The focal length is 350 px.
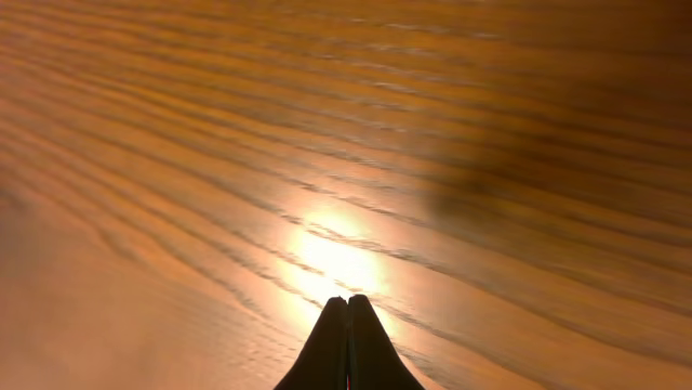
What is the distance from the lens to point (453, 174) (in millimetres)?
113

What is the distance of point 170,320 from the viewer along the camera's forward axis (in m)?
0.186

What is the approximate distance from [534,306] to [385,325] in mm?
53

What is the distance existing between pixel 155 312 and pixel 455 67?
0.190m

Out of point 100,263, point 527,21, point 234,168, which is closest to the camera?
point 527,21

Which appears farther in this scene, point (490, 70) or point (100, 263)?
point (100, 263)

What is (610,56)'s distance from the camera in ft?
0.297

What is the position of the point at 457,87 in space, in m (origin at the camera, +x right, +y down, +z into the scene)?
(0.035, -0.032, 0.106)

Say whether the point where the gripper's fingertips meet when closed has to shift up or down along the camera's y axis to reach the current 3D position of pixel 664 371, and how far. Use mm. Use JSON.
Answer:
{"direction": "down", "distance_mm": 18}

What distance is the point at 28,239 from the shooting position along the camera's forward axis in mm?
220

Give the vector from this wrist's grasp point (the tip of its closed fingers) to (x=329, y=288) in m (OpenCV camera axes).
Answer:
(-0.005, 0.004, 0.047)

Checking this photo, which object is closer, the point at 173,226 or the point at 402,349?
the point at 402,349

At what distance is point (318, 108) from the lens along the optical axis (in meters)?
0.124

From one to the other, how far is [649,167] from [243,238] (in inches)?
5.56

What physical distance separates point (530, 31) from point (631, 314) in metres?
0.088

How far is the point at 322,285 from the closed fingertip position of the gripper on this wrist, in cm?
4.9

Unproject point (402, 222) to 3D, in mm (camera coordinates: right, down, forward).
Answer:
(21, 10, 123)

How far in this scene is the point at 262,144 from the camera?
5.40 inches

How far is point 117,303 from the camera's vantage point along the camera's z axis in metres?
0.201

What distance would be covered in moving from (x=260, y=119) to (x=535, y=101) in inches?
3.68

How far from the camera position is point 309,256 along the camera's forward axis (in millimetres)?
142

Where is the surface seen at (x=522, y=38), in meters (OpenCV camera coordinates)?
(0.050, -0.043, 0.097)

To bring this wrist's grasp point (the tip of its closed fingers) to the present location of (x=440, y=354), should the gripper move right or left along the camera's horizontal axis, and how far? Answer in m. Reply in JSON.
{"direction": "right", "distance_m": 0.037}

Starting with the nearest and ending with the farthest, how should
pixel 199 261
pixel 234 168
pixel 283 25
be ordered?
1. pixel 283 25
2. pixel 234 168
3. pixel 199 261

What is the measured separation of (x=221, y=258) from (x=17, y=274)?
183mm

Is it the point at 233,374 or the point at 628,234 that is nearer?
the point at 628,234

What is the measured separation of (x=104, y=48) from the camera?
156mm
